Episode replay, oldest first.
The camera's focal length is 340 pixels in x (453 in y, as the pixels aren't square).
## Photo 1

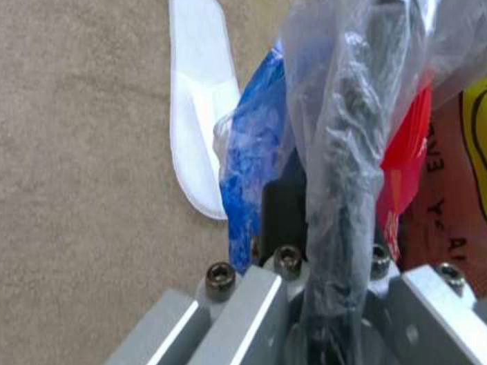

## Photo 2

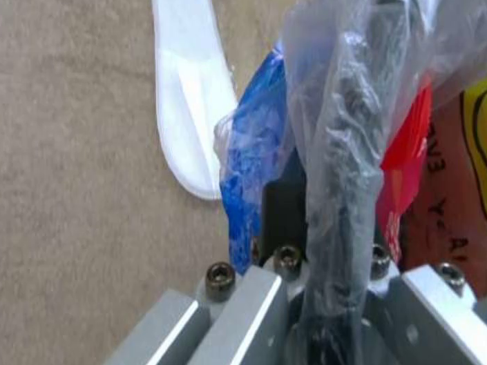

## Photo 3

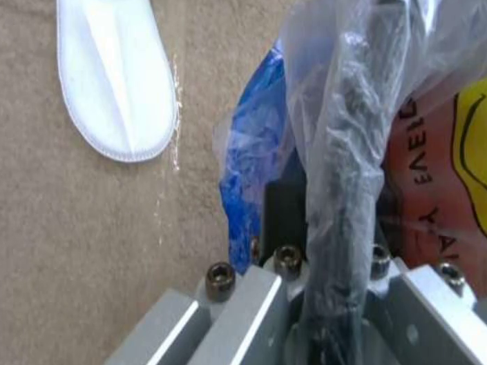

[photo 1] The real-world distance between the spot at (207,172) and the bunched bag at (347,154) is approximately 33.4 cm.
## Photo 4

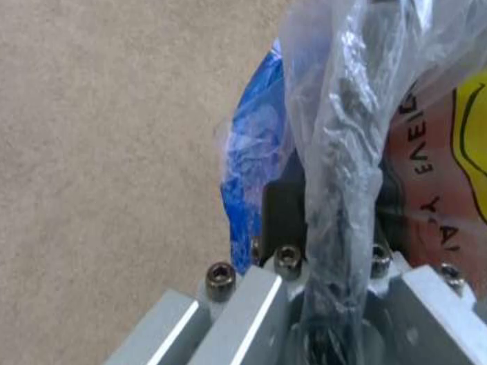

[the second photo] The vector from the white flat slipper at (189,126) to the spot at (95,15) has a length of 14.8 cm.
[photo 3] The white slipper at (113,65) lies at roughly 35.8 cm from the camera.
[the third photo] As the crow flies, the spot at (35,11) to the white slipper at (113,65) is 7.6 cm.
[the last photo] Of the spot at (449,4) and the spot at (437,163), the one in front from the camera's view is the spot at (449,4).
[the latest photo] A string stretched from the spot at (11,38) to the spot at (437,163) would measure 47.7 cm.
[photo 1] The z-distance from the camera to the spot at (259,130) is 15.9 cm.
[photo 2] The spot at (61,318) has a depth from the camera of 31.0 cm.
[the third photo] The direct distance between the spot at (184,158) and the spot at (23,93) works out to 14.8 cm.
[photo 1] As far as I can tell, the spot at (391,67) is 9.1 cm from the camera.
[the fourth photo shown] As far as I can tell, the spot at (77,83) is 43.7 cm from the camera.
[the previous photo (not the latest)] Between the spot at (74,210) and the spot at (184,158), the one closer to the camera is the spot at (74,210).
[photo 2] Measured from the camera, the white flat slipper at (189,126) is 40.6 cm away.
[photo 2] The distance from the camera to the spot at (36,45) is 37.4 cm.
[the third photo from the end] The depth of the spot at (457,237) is 20.3 cm.
